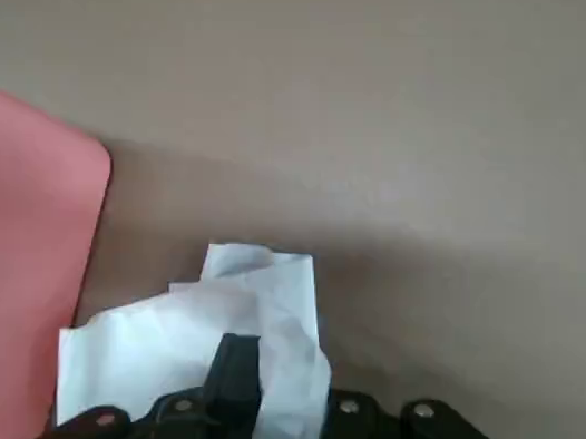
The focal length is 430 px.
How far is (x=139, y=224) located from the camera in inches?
7.34

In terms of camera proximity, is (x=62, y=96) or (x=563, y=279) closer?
(x=563, y=279)

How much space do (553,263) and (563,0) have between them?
103 millimetres

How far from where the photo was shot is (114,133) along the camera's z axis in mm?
190

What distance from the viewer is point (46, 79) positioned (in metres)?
0.20

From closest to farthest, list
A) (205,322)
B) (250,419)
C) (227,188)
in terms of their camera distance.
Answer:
(250,419), (205,322), (227,188)

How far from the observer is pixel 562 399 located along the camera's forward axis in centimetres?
16.1

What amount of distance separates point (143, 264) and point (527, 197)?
0.522 ft

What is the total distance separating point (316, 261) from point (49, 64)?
0.494ft

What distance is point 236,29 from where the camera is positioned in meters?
0.18

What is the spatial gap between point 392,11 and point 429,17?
15 millimetres

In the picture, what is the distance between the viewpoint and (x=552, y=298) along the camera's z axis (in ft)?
0.54

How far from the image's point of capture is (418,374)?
0.17 metres

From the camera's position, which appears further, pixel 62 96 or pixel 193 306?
pixel 62 96

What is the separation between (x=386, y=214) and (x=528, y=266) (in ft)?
0.19

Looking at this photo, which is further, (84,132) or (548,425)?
(84,132)

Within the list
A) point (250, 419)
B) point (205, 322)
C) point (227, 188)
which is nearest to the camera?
point (250, 419)

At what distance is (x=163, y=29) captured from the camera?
18.9 centimetres

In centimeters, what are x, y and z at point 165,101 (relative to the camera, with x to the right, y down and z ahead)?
(-5.5, -5.1, 18.7)

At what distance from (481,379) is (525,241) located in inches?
2.21

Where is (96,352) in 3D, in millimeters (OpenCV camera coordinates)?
(-74, 50, 162)

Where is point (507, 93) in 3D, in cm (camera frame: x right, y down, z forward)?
(8.5, -5.0, 16.9)

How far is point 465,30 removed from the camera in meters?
0.17
